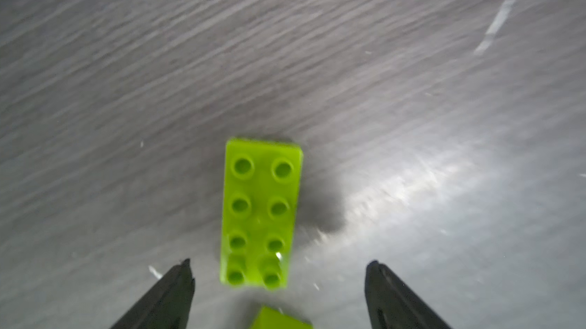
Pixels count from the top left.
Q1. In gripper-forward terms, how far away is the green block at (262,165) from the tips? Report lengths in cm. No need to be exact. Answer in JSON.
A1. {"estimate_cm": 2}

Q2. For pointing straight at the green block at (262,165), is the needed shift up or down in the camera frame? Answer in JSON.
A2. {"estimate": "up"}

